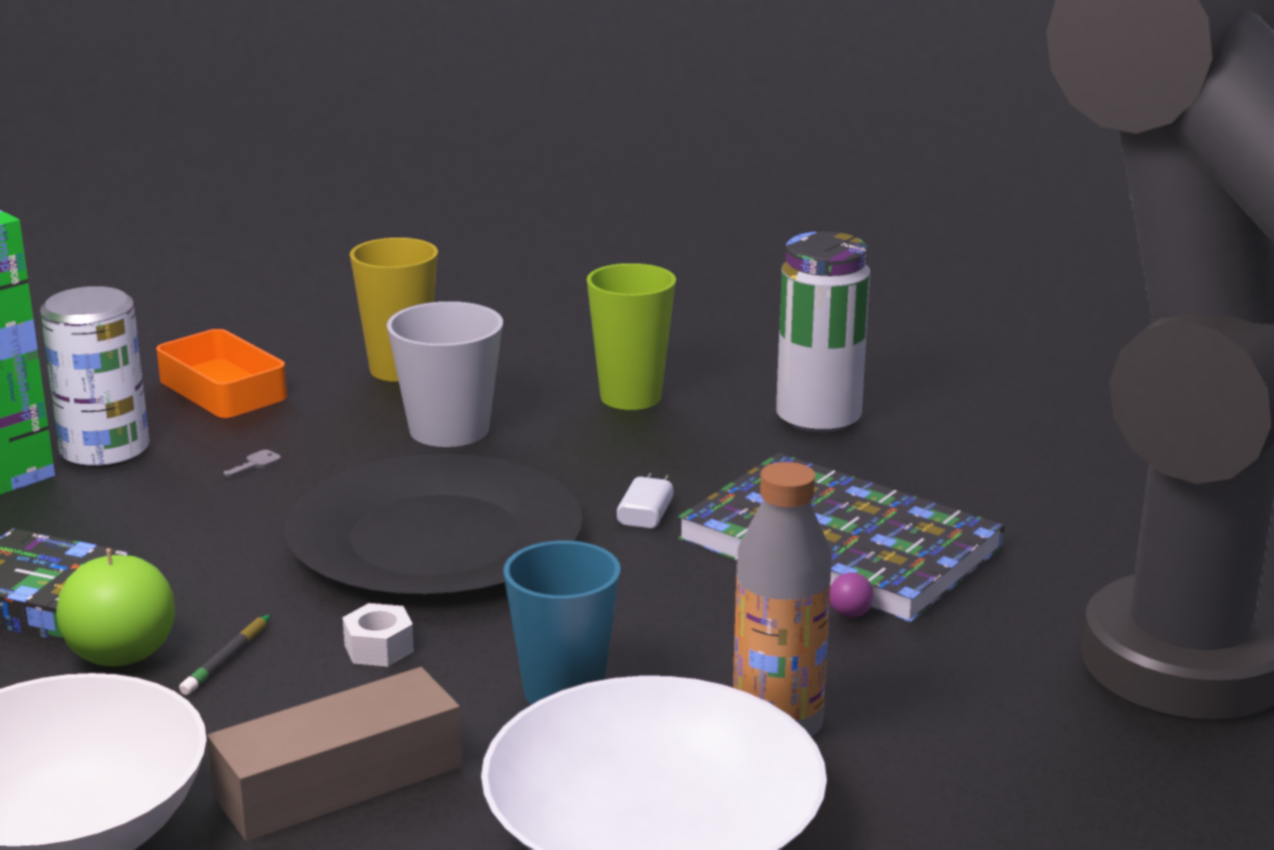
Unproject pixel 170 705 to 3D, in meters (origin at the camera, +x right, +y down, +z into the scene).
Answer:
(-0.259, 0.155, 1.076)

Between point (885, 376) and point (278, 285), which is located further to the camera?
point (278, 285)

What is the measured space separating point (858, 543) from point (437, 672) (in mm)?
303

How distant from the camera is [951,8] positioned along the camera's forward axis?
2792 mm

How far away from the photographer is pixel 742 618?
1105 mm

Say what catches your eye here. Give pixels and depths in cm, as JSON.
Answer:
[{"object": "key", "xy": [256, 461], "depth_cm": 144.8}, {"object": "box", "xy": [39, 578], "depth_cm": 124.3}]

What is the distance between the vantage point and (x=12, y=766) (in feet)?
3.523

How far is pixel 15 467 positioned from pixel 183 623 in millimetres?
247

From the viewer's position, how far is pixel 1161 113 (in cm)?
103.4

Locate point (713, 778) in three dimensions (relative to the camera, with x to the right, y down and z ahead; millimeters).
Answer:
(43, 198, 1086)

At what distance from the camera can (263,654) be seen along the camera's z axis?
121.0 centimetres

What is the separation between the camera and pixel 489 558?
1.313m

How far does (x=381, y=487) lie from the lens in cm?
139.6

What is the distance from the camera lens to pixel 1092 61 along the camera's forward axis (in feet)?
3.441

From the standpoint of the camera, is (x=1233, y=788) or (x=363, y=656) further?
(x=363, y=656)

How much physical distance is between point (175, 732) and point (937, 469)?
0.624m

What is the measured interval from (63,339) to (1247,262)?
2.687 ft

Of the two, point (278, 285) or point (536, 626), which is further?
point (278, 285)
